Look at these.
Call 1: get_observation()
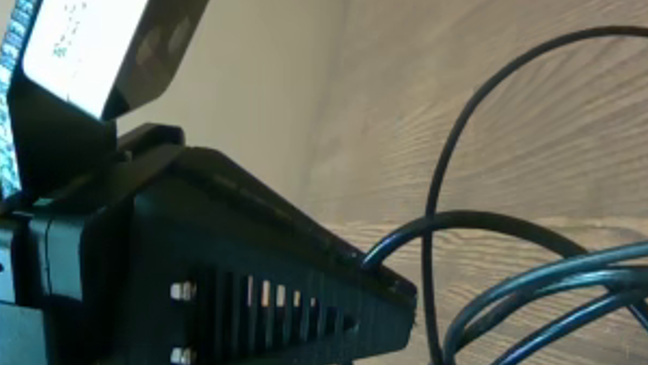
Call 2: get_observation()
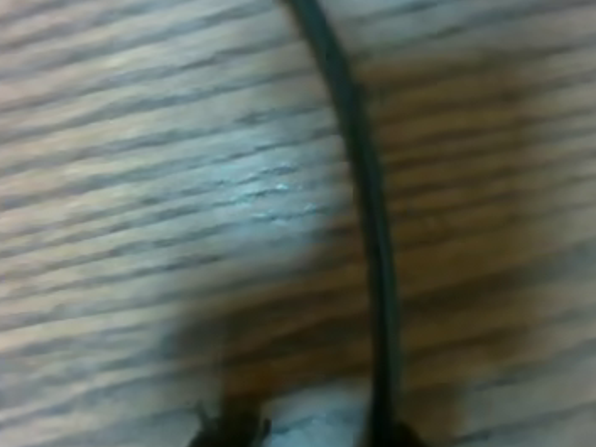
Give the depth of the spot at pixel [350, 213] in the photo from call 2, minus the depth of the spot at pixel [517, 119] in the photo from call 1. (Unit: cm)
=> -45.3 cm
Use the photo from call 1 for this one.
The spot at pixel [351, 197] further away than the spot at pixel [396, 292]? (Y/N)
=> Y
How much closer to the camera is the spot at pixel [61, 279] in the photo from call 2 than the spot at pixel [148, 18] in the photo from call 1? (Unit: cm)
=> 6.4 cm
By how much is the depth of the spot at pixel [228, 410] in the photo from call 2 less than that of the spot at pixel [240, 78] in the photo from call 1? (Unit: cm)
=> 96.5 cm
